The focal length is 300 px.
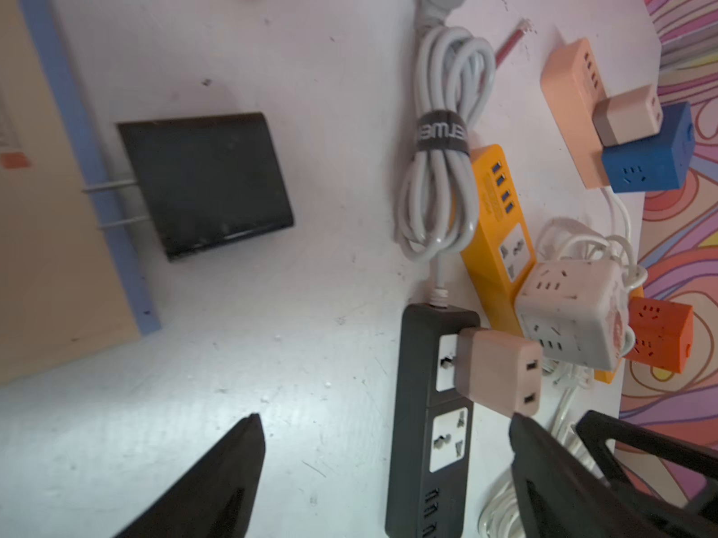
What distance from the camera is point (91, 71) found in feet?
0.397

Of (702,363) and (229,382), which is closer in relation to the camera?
(229,382)

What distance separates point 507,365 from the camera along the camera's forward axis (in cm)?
16.9

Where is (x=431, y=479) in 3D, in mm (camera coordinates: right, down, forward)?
(48, 129, 196)

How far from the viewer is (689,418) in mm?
442

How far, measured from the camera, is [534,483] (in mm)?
79

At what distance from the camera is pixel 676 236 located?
0.487 metres

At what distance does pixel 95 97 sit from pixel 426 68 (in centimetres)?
15.8

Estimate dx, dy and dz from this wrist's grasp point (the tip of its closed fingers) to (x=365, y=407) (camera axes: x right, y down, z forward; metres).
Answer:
(-0.004, 0.036, 0.103)

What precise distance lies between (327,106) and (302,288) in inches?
3.81

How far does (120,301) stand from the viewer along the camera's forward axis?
12.9 cm

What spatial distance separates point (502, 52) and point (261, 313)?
0.911 feet

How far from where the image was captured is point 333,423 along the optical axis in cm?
18.7

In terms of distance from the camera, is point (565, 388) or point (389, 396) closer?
point (389, 396)

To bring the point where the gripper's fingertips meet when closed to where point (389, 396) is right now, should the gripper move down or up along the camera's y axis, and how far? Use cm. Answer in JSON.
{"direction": "down", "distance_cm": 3.4}

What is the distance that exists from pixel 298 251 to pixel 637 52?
0.611 m

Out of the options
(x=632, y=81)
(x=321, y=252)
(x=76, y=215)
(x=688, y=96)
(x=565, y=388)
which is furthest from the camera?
(x=688, y=96)

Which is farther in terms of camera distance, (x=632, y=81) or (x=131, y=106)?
(x=632, y=81)

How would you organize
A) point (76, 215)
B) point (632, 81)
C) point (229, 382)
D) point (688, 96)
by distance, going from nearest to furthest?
point (76, 215)
point (229, 382)
point (632, 81)
point (688, 96)

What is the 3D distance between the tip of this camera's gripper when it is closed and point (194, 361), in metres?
0.098

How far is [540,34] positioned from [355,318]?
1.054 feet

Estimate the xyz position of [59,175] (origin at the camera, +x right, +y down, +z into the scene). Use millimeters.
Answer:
(-108, -32, 118)

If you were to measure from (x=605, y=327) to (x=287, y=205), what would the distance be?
20.3 centimetres

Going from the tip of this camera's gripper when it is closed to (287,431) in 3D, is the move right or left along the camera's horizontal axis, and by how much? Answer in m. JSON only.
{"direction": "left", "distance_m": 0.047}

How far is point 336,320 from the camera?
0.183 metres

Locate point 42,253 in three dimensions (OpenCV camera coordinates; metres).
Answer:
(-0.113, -0.005, 0.117)

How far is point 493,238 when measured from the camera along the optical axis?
0.695ft
